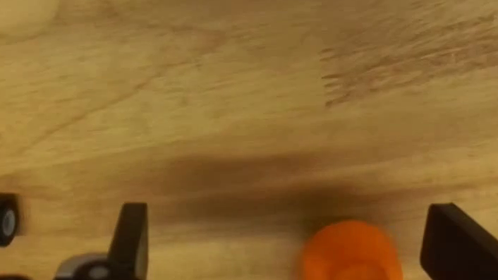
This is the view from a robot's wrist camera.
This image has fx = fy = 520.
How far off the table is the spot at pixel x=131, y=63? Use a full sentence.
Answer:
The spot at pixel x=131, y=63 is 0.0 cm above the table.
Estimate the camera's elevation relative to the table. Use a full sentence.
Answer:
The camera is 20.1 cm above the table.
